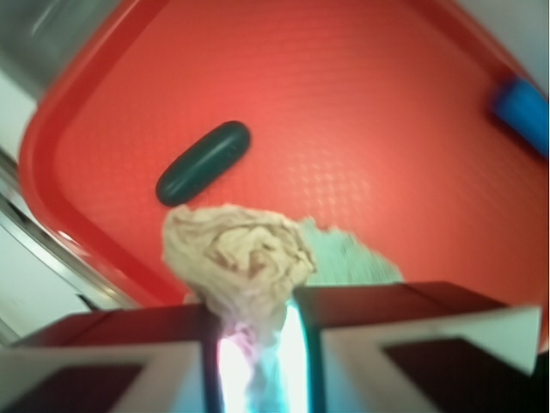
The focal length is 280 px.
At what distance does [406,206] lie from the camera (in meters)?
0.19

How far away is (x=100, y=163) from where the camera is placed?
18.9 centimetres

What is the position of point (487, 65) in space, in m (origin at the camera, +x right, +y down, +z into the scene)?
(0.163, -0.104, 0.185)

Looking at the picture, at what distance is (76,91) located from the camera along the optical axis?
0.18 m

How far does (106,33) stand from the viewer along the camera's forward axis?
17.3 centimetres

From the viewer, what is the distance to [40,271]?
7.53 inches

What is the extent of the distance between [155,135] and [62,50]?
0.10m

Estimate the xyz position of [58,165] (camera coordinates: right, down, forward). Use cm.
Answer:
(-14.0, -3.1, 18.8)

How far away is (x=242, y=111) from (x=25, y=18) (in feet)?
0.61

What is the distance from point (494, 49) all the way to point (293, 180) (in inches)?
6.77

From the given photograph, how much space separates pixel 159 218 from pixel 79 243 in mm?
53

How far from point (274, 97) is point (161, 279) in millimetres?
145

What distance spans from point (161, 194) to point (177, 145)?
37 mm

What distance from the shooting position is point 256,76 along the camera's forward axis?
0.615ft

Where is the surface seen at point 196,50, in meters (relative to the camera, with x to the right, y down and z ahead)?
(-0.044, -0.108, 0.186)

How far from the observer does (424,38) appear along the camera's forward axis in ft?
0.61

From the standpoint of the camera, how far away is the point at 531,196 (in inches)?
7.58

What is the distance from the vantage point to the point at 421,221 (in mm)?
192
